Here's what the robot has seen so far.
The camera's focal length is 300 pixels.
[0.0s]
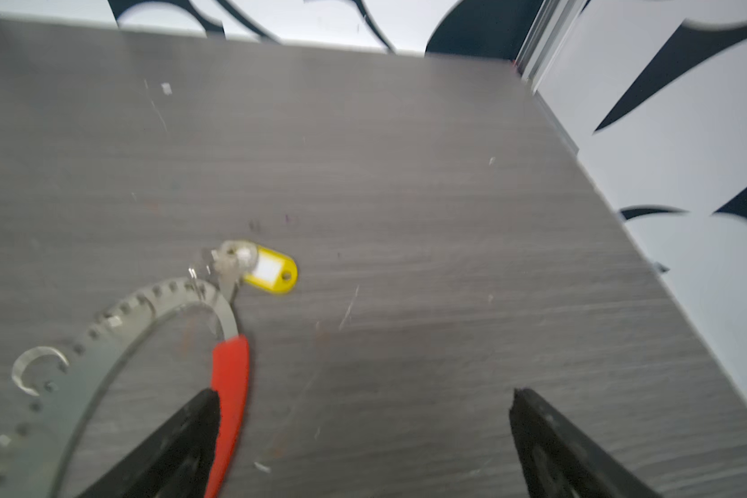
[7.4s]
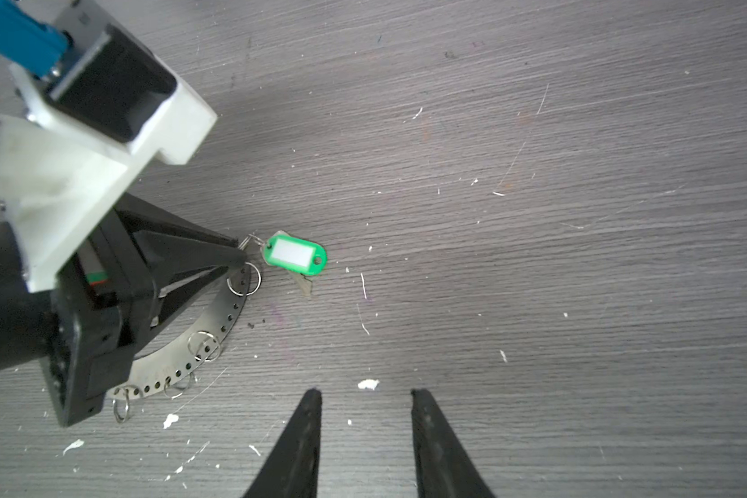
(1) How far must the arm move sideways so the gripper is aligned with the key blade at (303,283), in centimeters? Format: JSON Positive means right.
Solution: {"right_cm": -4.4}
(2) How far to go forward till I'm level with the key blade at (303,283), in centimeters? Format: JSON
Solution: {"value_cm": 11.6}
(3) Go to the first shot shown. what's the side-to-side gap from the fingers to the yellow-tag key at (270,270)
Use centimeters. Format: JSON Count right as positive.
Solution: {"right_cm": -6.0}
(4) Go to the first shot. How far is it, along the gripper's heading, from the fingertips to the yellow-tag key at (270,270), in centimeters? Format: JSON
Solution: {"value_cm": 9.8}
